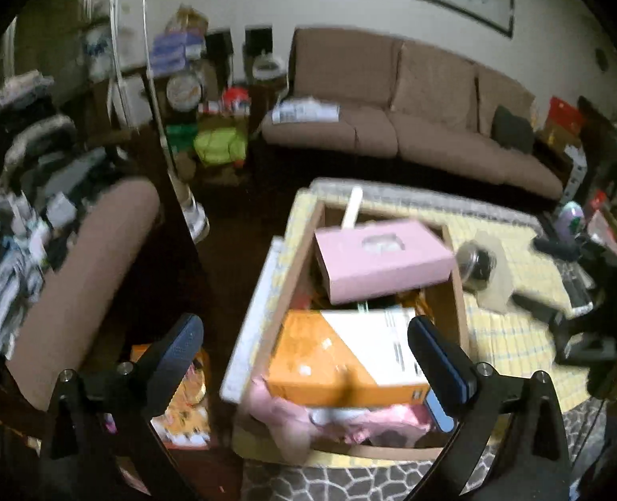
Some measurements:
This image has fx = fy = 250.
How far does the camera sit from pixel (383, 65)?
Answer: 114.3 centimetres
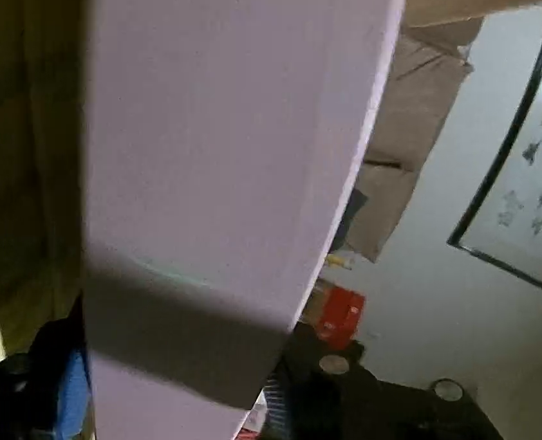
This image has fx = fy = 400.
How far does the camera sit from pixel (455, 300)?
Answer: 239.0 centimetres
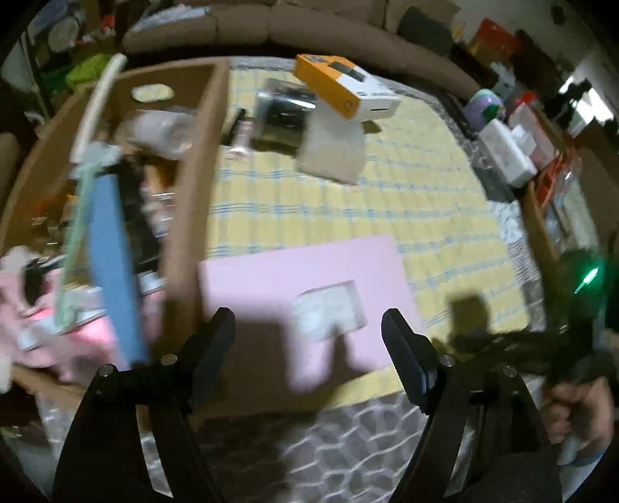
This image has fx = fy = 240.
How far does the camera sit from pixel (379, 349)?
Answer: 20.0 centimetres
